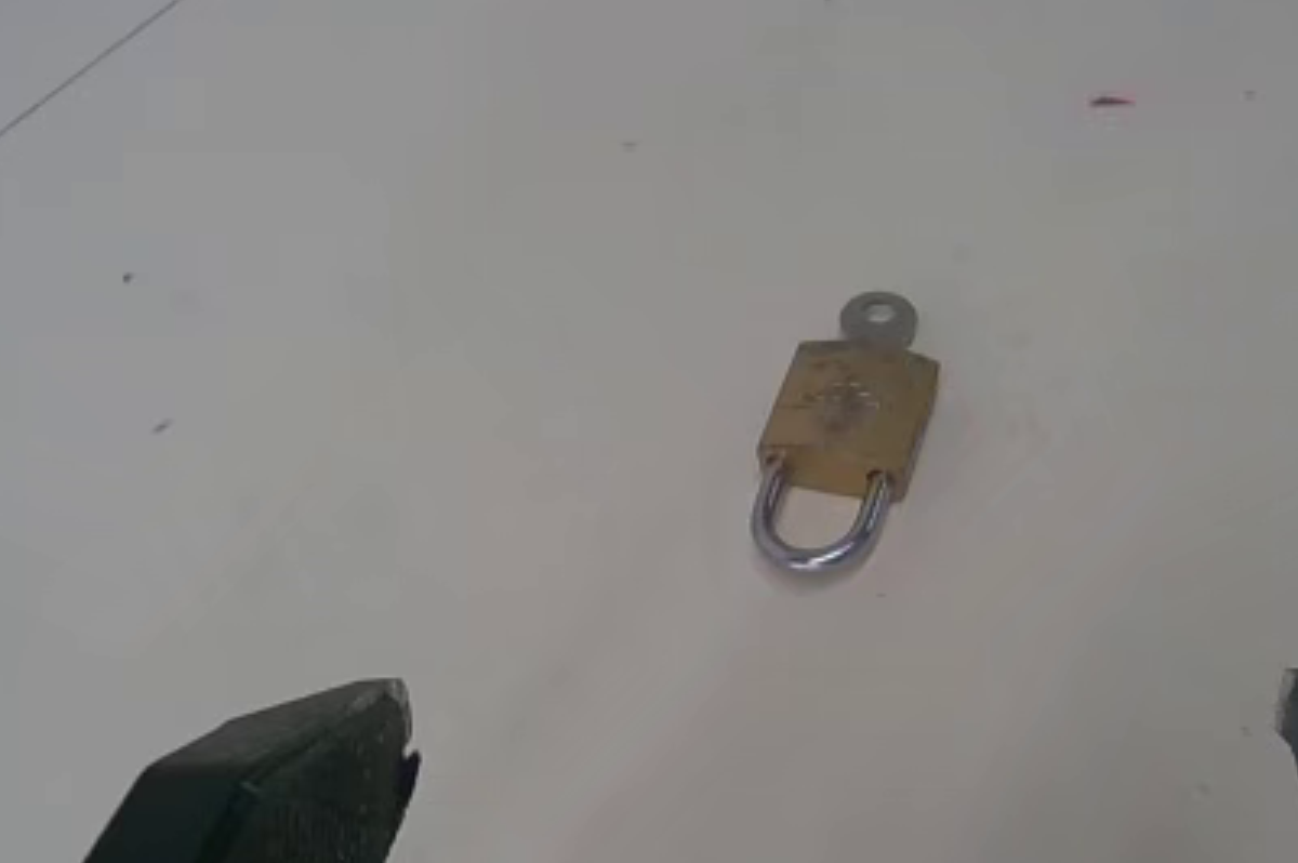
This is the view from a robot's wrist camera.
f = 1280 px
Estimate the brass padlock's real width, not how big it looks in the image. (Unit: cm) Answer in JSON.
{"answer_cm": 2.4}
